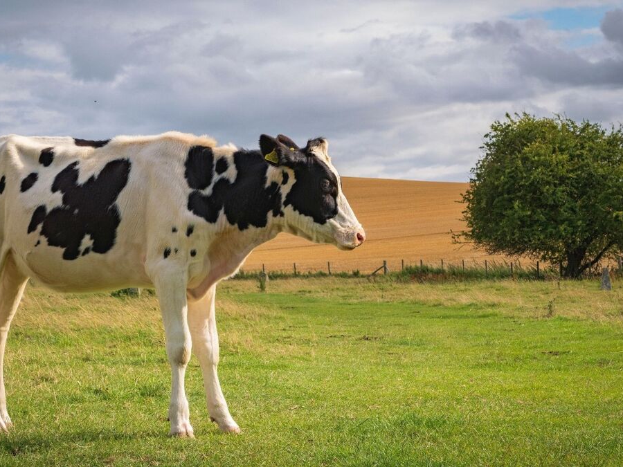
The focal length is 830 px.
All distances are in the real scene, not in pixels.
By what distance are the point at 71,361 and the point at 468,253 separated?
5613 cm

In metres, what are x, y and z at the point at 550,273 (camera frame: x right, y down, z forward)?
(12.69, 2.13, 44.21)

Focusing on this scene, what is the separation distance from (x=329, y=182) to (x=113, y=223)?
2151mm

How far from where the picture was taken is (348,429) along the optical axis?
324 inches

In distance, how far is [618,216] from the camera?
4426cm

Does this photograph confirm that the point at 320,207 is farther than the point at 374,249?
No

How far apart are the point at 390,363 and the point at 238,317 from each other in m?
6.46

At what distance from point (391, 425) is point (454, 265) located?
127 ft

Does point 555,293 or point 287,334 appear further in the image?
point 555,293

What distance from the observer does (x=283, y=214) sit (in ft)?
26.6

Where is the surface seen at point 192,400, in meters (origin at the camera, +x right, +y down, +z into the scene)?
(-1.51, 2.11, 10.45)

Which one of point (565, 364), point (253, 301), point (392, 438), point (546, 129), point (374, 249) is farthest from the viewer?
point (374, 249)

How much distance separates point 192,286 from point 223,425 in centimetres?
140

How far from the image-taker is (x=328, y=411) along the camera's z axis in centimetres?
975

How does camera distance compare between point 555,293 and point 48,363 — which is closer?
point 48,363

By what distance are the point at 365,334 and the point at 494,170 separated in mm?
29605

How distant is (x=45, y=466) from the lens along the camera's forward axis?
6.84 meters

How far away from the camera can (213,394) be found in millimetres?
8165

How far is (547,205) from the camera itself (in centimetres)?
4534

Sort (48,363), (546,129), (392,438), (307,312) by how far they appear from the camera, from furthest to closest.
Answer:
(546,129), (307,312), (48,363), (392,438)

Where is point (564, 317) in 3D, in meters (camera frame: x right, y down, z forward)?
(6.82, 2.28, 22.49)

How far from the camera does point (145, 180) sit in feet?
26.8

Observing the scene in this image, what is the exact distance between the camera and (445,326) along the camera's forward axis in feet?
72.1
